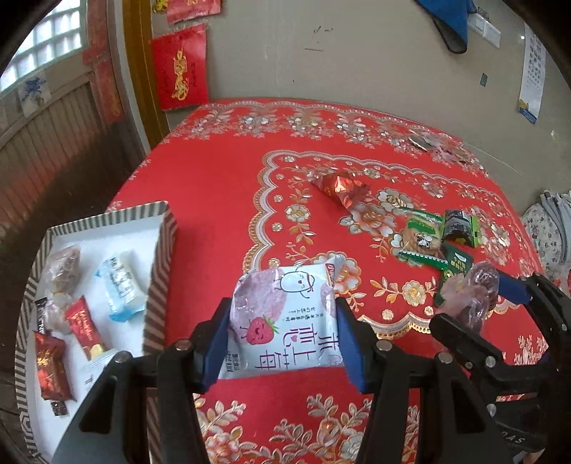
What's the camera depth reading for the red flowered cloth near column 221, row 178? 0.278 metres.
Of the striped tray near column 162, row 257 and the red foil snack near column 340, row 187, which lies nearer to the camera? The striped tray.
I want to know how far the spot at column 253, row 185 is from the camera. 0.269 metres.
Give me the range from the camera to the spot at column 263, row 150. 0.322 metres.
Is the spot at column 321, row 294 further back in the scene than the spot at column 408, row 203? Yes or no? No.
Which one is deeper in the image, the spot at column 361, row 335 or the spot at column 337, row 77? The spot at column 337, row 77.
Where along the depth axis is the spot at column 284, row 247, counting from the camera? 0.215 metres.
